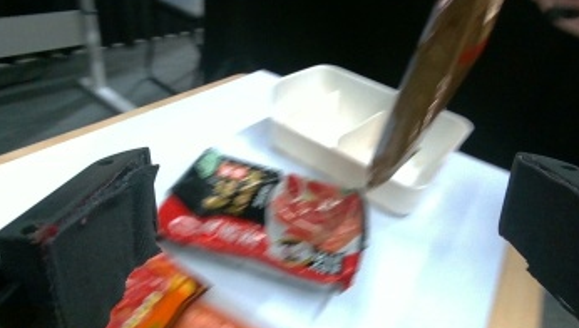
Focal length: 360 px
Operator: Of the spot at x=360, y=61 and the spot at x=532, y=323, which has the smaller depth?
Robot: spot at x=532, y=323
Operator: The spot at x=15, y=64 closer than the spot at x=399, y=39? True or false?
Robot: False.
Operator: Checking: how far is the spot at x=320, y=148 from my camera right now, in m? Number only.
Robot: 0.446
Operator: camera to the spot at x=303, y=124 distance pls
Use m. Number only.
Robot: 0.508
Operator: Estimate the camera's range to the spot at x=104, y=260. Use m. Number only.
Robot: 0.068
